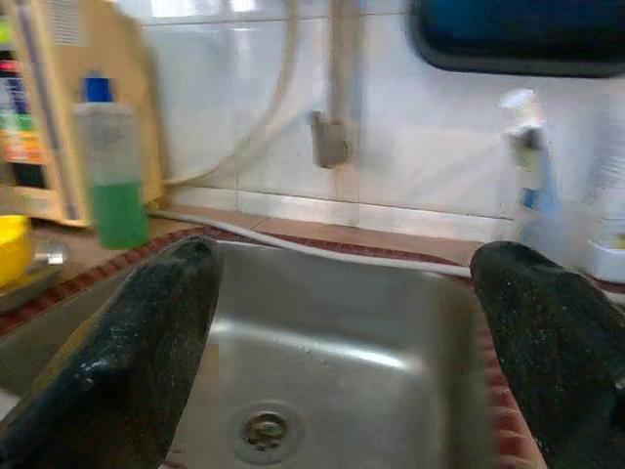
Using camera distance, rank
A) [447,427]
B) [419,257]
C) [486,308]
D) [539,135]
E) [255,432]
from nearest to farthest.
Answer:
[486,308] → [539,135] → [447,427] → [255,432] → [419,257]

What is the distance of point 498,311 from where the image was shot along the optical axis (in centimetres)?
8.8

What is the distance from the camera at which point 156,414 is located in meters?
0.065

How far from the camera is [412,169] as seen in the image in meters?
0.520

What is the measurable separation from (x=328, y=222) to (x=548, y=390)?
512mm

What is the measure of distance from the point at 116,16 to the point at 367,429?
58.7cm

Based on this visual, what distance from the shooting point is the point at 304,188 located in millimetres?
578

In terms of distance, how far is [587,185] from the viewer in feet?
1.484

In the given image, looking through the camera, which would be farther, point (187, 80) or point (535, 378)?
point (187, 80)

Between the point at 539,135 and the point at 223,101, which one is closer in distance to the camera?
the point at 539,135

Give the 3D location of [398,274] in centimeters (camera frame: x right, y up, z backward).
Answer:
(10.4, -5.6, -46.9)

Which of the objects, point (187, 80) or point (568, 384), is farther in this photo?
point (187, 80)

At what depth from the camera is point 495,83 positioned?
459 millimetres

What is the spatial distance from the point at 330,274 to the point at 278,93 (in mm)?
259

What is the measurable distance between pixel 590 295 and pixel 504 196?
1.550 ft

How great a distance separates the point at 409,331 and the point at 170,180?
43.7 centimetres

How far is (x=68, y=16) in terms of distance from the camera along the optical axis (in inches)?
17.29

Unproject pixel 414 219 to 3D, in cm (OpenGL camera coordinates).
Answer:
(14.2, 1.1, -53.9)

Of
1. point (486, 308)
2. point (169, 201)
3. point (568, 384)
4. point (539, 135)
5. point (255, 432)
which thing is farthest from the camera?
point (169, 201)

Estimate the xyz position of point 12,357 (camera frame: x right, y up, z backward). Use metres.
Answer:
(-0.258, -0.112, -0.336)

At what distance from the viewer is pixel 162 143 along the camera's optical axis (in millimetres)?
631

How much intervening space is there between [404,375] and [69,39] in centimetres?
55.7

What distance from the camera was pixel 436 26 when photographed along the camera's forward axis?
429 mm
